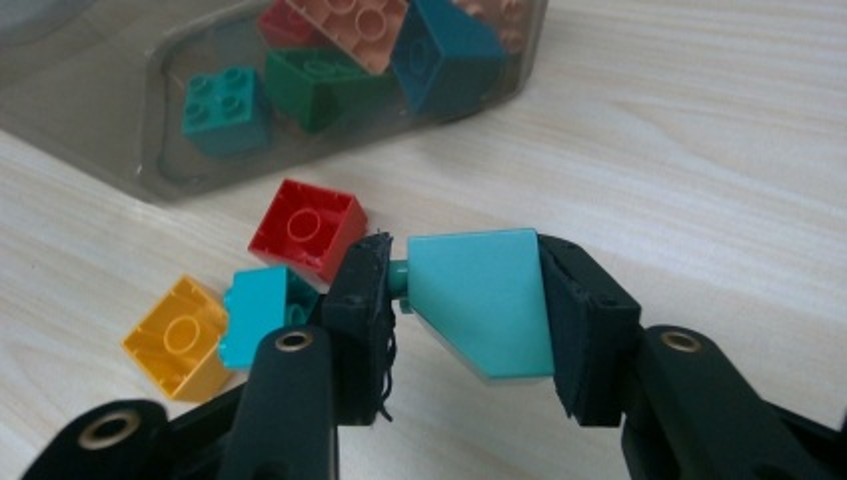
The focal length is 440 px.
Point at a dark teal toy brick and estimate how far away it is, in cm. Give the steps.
Location: (228, 111)
Edge pixels: (182, 122), (266, 103)
Apparent size = sqrt((266 - 182)**2 + (122 - 103)**2) = 86 px
Real size ~ 3.0 cm
Distance from the camera = focal length * real size / apparent size = 440 * 3.0 / 86 = 15.3 cm
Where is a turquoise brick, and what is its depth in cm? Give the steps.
Location: (468, 275)
Edge pixels: (466, 235), (475, 367)
Apparent size = sqrt((475 - 466)**2 + (367 - 235)**2) = 132 px
Real size ~ 3.0 cm
Distance from the camera = focal length * real size / apparent size = 440 * 3.0 / 132 = 10.0 cm
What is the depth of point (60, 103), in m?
0.133
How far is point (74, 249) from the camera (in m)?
0.200
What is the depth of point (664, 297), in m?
0.152
